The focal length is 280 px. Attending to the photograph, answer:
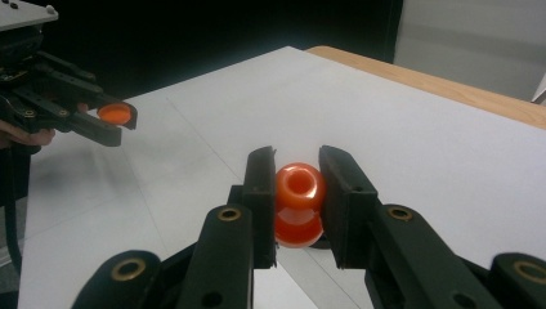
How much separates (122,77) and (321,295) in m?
0.492

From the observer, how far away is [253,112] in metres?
0.405

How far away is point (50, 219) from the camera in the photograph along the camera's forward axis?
27.9 centimetres

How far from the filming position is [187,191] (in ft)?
0.955

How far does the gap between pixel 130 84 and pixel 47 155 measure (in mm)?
197

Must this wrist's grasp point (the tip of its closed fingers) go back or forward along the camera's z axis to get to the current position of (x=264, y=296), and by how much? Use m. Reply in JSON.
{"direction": "forward", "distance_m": 0.084}

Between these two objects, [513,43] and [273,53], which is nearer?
[273,53]

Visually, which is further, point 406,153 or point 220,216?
point 406,153

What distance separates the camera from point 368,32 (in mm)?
1157

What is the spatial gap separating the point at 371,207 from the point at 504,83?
1.703 meters

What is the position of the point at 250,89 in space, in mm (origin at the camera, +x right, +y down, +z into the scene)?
(-36, -107, 463)

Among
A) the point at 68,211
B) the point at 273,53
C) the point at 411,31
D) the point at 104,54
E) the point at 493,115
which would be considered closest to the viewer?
the point at 68,211

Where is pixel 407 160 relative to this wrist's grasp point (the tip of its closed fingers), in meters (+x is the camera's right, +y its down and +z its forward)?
(0.132, 0.000, 0.179)

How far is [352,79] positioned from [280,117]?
6.20 inches

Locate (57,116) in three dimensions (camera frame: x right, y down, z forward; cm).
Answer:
(-17.9, -3.1, 23.1)

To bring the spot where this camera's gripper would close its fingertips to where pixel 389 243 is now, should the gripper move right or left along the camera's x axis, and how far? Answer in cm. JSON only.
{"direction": "right", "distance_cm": 1.7}

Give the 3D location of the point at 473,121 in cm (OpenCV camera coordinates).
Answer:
(24.1, -3.9, 33.3)

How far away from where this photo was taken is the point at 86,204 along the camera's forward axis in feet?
0.954

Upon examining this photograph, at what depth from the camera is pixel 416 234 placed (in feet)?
0.202

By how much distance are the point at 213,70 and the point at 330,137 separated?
35.1cm

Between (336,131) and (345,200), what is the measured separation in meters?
0.280

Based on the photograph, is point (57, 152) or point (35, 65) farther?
point (57, 152)

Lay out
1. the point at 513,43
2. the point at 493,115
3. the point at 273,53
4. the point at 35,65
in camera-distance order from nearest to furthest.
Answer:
the point at 35,65 < the point at 493,115 < the point at 273,53 < the point at 513,43

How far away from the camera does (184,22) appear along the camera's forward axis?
557 millimetres

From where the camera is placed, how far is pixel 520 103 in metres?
0.384

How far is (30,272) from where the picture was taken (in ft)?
0.764

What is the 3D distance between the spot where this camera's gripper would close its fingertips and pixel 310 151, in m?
0.211
